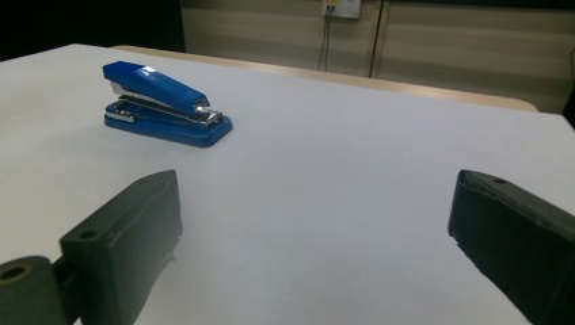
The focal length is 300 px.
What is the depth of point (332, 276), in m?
0.164
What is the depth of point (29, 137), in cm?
28.7
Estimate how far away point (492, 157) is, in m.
0.259
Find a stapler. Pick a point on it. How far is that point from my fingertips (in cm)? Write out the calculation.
Where the fingertips would meet: pixel (310, 179), depth ≈ 11.2 cm
Stapler: pixel (159, 110), depth ≈ 28.5 cm
Forward = object depth - fingertip depth = 28.5 - 11.2 = 17.3 cm
Right of the fingertips ≈ -13.3 cm
Down from the fingertips ≈ -5.7 cm
Distance = sqrt(forward^2 + right^2 + down^2) = sqrt(17.3^2 + (-13.3)^2 + (-5.7)^2) = 22.6 cm
